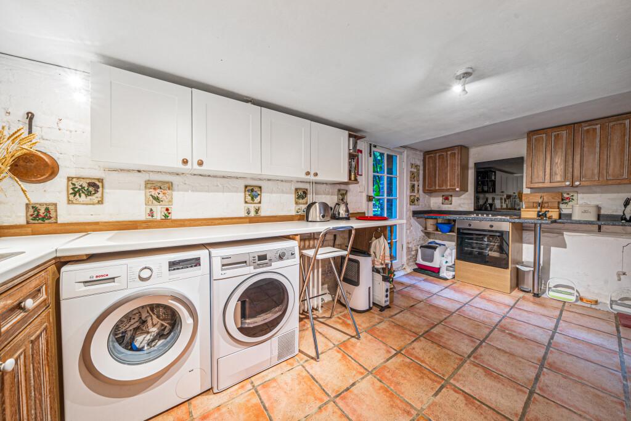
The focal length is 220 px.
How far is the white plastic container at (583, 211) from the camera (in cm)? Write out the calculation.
Edge pixels: (571, 211), (599, 213)
Actual size ≈ 33.1 cm
Apparent size = √((599 - 571)² + (213 - 211)²) = 28 px
Distance = focal length × actual size / apparent size = 220 × 33.1 / 28 = 260.1 cm
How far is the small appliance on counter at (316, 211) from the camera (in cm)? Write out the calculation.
Edge pixels: (304, 212), (331, 212)
Actual size ≈ 29.9 cm
Apparent size = 331 - 304 = 27 px
Distance = focal length × actual size / apparent size = 220 × 29.9 / 27 = 243.6 cm
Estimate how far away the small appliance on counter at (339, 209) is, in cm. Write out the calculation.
Edge pixels: (331, 212), (350, 212)
Actual size ≈ 23.5 cm
Apparent size = 350 - 331 = 19 px
Distance = focal length × actual size / apparent size = 220 × 23.5 / 19 = 272.1 cm
